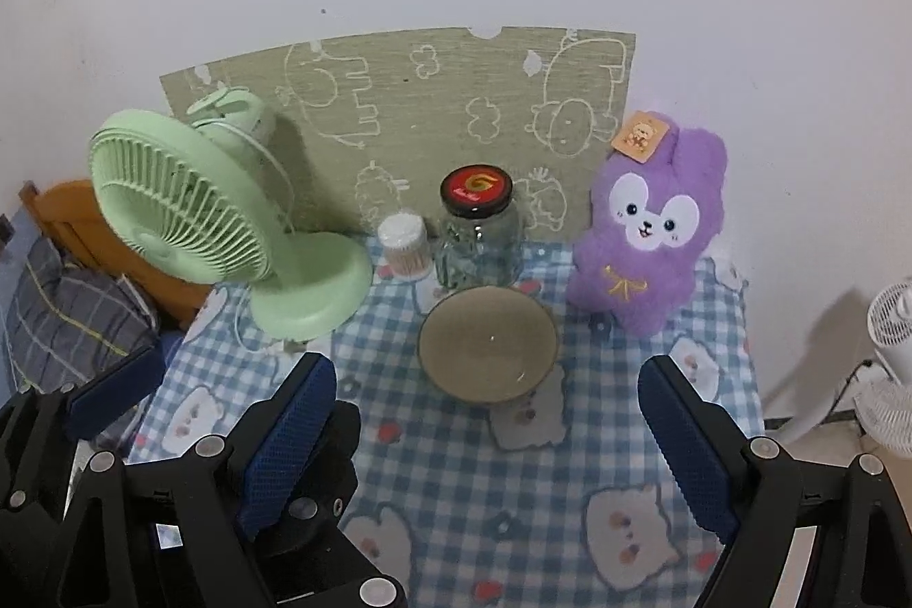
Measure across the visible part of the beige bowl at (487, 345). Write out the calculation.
Actual size ≈ 12.6 cm
Opposite edges: (418, 345), (557, 345)
Apparent size = 557 - 418 = 139 px
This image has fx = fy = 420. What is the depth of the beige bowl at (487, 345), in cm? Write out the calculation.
Depth = focal length * actual size / apparent size = 420 * 12.6 / 139 = 38.1 cm
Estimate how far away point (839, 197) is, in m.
0.399
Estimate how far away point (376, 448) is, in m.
0.367
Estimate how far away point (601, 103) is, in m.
0.392
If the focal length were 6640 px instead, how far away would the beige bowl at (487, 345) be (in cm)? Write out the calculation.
Depth = focal length * actual size / apparent size = 6640 * 12.6 / 139 = 601.9 cm
